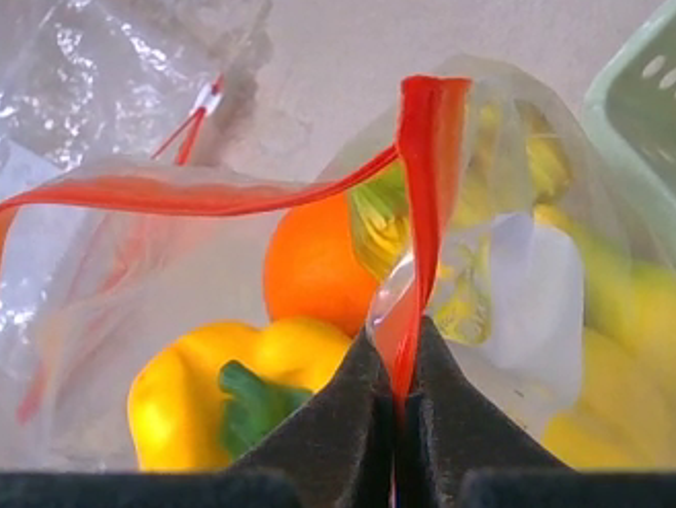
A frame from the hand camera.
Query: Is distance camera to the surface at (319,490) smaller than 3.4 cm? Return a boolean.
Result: False
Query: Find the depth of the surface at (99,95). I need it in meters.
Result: ~0.467 m
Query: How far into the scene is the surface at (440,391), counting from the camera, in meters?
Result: ~0.103 m
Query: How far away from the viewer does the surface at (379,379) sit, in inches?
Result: ~4.3 in
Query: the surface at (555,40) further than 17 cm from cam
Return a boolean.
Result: True
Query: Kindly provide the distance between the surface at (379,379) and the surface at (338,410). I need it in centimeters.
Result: ~1.3 cm
